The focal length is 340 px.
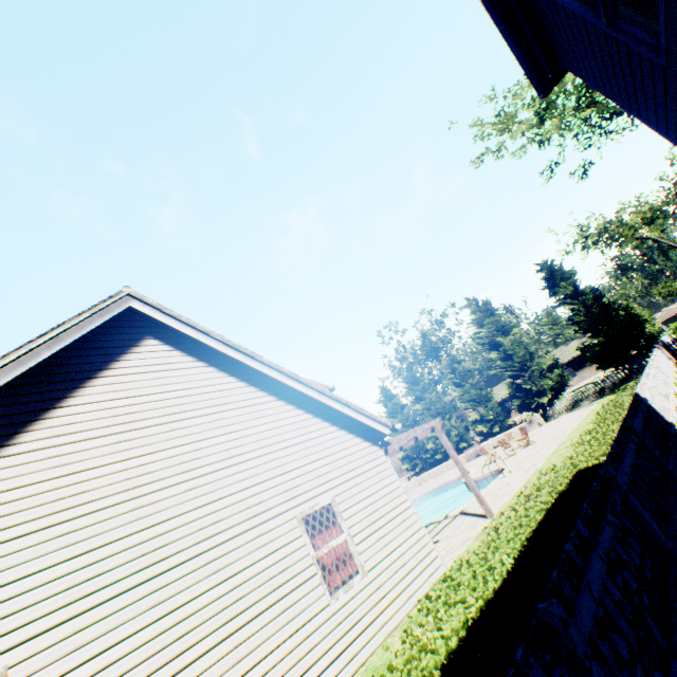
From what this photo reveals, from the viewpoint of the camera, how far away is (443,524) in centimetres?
1254

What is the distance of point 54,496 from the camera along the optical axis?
4758mm

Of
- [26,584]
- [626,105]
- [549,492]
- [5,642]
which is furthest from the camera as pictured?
[549,492]

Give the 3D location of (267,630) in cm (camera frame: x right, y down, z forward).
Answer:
(-110, 450, 521)

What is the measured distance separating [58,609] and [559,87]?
28664mm

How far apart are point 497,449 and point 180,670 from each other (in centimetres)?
2987

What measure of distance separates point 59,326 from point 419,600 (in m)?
8.47

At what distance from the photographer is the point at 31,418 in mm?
5137

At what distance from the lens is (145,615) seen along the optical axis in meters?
4.56

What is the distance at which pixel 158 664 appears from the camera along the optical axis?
4.36m

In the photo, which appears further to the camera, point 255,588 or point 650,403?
point 650,403

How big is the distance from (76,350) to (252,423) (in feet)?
11.4

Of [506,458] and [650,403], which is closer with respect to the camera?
[650,403]

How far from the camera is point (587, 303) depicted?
28.6 meters

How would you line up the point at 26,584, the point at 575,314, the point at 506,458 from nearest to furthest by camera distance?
the point at 26,584 → the point at 506,458 → the point at 575,314

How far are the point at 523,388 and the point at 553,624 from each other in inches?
1327

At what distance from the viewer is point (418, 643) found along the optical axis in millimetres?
5371

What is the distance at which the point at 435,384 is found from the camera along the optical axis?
53969 millimetres

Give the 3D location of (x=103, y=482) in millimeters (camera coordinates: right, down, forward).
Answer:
(-3588, 2201, 5160)

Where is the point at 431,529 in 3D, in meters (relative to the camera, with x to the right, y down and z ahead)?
(3.50, 7.23, 12.81)

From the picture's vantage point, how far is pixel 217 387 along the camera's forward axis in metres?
7.26

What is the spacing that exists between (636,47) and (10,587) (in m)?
9.34

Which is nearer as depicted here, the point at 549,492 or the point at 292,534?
the point at 292,534
